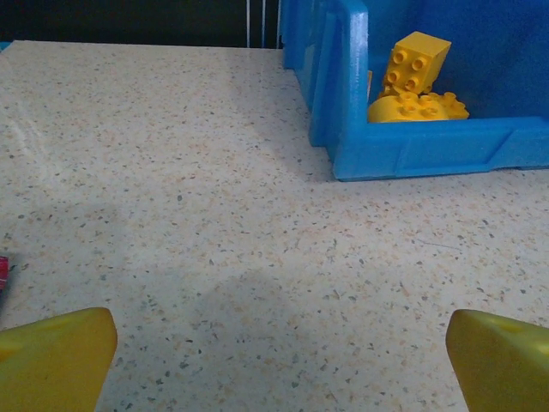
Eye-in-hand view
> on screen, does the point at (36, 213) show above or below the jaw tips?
Above
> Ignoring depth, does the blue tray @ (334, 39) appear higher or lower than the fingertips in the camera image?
Higher
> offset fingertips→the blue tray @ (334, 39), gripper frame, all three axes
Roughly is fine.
Right: 1 in; up: 3 in; forward: 6 in
